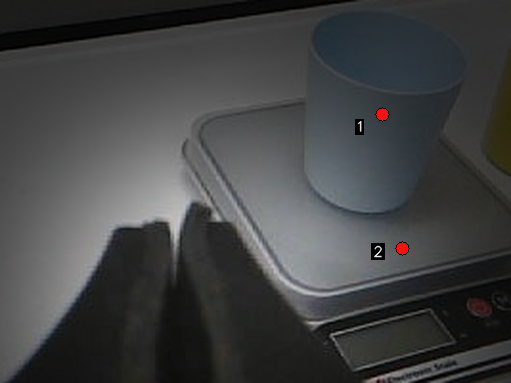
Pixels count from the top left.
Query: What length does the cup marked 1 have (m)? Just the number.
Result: 0.102
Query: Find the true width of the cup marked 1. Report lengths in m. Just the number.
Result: 0.068
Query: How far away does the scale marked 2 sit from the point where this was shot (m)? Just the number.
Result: 0.458
